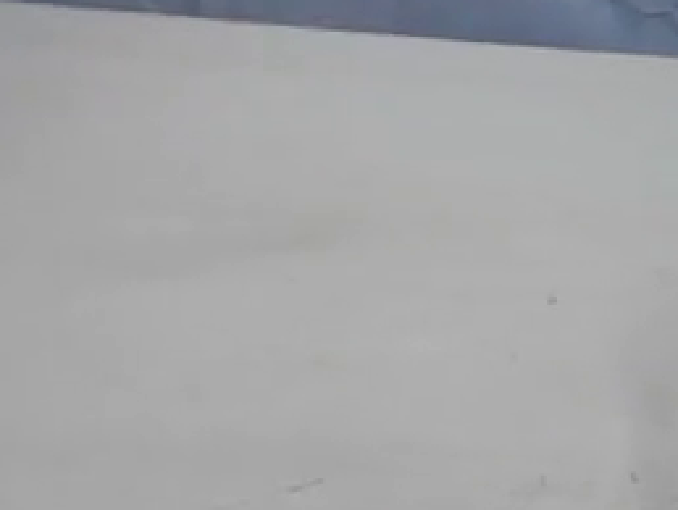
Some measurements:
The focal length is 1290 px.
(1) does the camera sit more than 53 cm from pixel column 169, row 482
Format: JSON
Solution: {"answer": false}
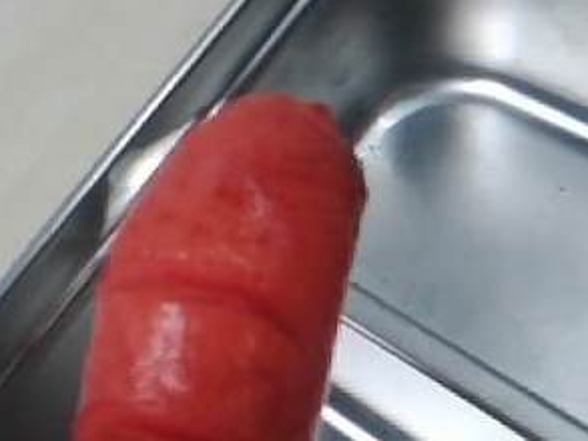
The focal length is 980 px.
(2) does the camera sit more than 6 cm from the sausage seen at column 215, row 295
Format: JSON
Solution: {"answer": true}
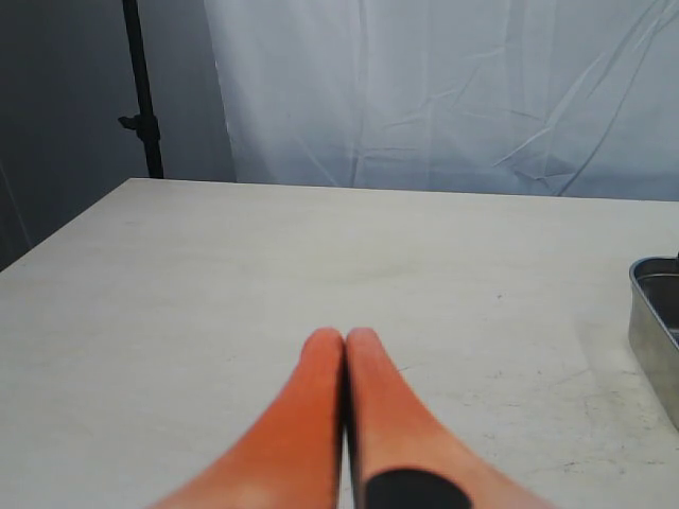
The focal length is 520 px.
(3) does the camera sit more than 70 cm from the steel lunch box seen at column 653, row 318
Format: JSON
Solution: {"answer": false}
